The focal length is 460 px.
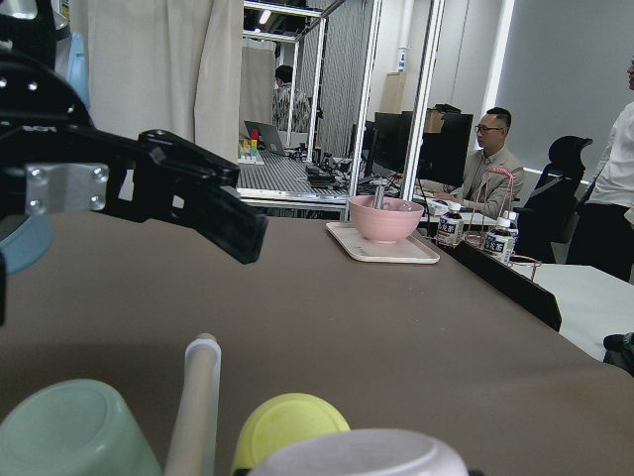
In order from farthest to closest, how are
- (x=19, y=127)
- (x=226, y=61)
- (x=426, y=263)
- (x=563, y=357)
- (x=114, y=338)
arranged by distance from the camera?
(x=226, y=61), (x=426, y=263), (x=563, y=357), (x=114, y=338), (x=19, y=127)

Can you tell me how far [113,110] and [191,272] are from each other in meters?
1.19

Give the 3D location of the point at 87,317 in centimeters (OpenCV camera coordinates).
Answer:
(-32.3, 11.4, 64.2)

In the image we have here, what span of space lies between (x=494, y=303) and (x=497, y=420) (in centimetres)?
37.5

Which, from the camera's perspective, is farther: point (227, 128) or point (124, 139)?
point (227, 128)

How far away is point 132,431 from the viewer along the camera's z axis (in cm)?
22.3

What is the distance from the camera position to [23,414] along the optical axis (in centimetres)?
21.0

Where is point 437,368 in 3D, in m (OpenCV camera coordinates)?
(0.158, 0.175, 0.607)

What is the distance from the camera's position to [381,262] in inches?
40.54

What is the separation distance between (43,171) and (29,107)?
3.7 centimetres

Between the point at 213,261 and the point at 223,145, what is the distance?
1.00 meters

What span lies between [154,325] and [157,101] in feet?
4.44

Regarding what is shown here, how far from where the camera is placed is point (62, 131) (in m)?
0.19

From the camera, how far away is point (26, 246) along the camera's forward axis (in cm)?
25.7

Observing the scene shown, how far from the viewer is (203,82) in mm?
1749

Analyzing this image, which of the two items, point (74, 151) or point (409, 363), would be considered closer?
point (74, 151)

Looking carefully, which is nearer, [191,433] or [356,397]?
[191,433]

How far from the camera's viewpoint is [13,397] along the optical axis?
464 mm

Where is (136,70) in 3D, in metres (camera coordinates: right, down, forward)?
(-0.690, -0.628, 1.736)

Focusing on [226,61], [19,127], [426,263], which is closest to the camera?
[19,127]

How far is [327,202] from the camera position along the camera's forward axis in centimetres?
197.8

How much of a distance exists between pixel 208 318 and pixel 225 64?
134.7 cm

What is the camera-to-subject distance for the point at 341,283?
0.88 m
